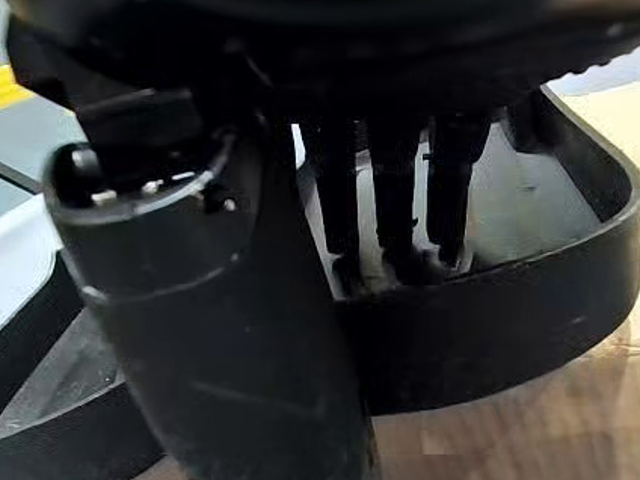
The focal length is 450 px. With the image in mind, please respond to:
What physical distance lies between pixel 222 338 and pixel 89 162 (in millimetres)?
28

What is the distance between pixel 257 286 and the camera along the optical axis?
0.200 ft

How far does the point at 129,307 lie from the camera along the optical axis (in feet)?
0.190

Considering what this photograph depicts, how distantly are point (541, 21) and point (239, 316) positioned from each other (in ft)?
0.167

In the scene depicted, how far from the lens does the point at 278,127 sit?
0.207 feet

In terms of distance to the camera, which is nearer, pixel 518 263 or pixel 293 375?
pixel 293 375

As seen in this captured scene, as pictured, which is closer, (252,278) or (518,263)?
(252,278)

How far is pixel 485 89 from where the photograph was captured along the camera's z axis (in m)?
0.062

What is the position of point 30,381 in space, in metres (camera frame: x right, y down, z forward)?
(-0.122, 0.060, 0.199)

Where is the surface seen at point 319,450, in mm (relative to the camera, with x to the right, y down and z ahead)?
(0, 34, 72)

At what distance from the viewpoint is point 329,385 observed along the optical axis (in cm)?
7.2

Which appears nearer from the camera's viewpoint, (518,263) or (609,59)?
(609,59)

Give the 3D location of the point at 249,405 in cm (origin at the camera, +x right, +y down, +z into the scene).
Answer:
(-1.0, 2.4, 6.6)

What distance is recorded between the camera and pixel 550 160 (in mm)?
174

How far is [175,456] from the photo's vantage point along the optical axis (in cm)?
7.0

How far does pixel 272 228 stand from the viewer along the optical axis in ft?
0.199

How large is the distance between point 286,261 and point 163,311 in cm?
1.7

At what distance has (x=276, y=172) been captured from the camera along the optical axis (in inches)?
2.42

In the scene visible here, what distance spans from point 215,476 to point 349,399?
24mm

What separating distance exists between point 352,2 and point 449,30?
1.2 cm
